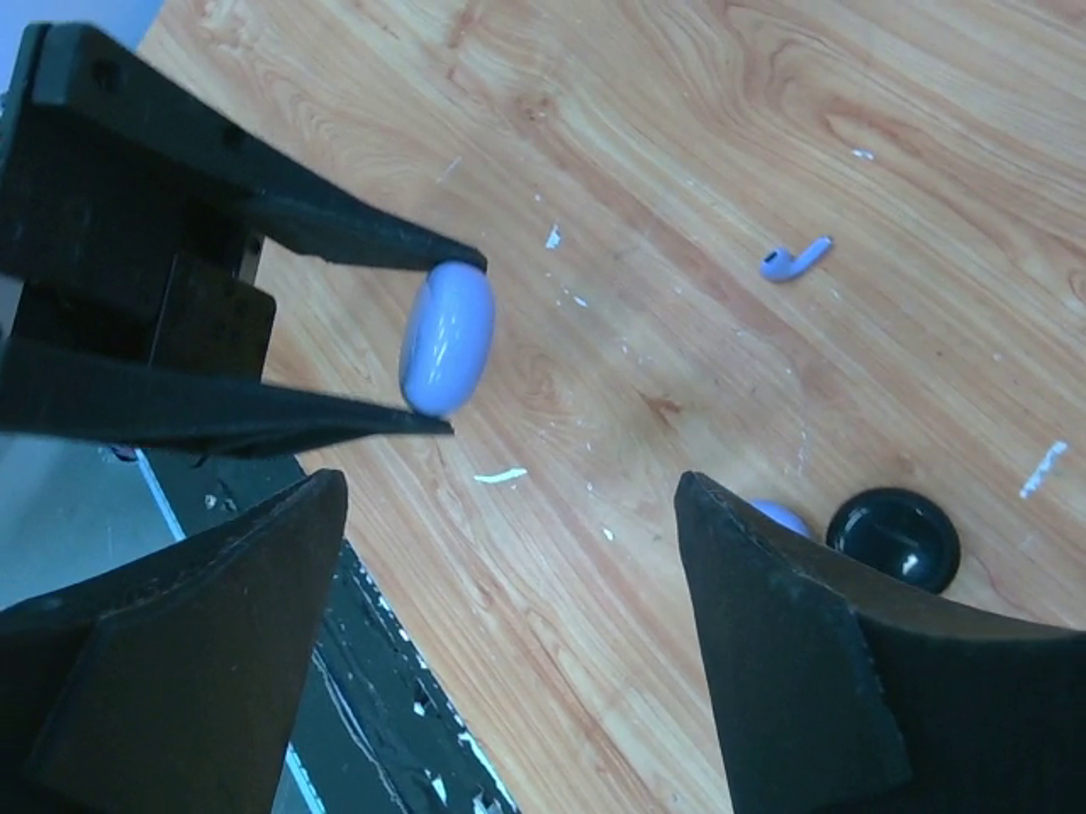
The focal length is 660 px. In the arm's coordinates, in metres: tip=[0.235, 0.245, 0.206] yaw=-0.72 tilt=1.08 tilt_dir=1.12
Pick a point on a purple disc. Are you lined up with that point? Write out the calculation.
Purple disc: at (450, 326)
Where the gripper would land if lowered straight down: (705, 497)
Error right in the image ≈ -0.034 m
Error up in the image ≈ 0.048 m
Image right, in the arm's axes = (cos(yaw), sin(yaw)) = (cos(-0.72), sin(-0.72)) = (0.752, -0.659)
Image up, in the arm's axes = (-sin(yaw), cos(yaw)) = (0.659, 0.752)
Move = error right * image right + error up * image up = -0.034 * (0.752, -0.659) + 0.048 * (0.659, 0.752) = (0.006, 0.059) m
New position = tip + move = (0.235, 0.245) + (0.006, 0.059) = (0.241, 0.304) m
Distance to move = sqrt(0.006^2 + 0.059^2) = 0.059 m
Lined up (within 0.02 m)? 0.059 >= 0.02, so no
